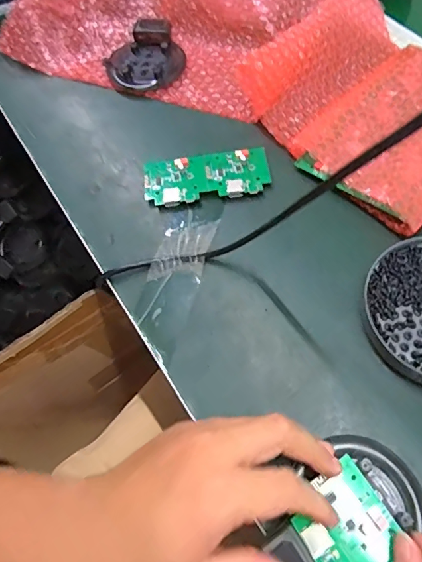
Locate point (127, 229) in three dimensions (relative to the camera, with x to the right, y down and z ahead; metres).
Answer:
(-0.076, -0.048, 0.424)

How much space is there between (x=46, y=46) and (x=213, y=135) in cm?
24.6

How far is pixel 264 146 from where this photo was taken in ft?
1.44

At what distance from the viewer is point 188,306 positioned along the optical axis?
38.3 cm

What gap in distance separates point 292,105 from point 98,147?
203 mm

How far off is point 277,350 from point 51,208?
23.60 inches

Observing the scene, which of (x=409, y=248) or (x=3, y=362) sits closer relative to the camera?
(x=409, y=248)

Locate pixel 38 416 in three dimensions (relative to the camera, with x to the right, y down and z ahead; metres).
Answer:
(-0.235, 0.182, 0.670)

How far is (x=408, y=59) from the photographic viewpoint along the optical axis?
17.83 inches

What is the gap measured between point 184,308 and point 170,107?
9.05 inches

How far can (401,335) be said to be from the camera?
1.119ft

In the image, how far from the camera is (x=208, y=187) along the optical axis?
42.2cm

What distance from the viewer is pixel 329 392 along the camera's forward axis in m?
0.34

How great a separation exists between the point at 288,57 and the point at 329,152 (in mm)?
103

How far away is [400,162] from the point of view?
390 mm

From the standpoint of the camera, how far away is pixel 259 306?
0.38 meters

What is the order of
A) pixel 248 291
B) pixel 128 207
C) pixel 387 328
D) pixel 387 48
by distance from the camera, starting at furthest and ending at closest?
pixel 387 48, pixel 128 207, pixel 248 291, pixel 387 328

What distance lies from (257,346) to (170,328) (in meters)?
0.07

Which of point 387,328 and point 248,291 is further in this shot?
point 248,291

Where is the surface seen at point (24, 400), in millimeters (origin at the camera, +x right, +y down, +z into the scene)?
(-232, 146, 612)

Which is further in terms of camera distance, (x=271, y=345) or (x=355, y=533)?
(x=271, y=345)

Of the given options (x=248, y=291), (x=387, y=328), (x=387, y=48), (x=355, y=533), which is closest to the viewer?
(x=355, y=533)

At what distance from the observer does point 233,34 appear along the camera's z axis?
1.633 ft
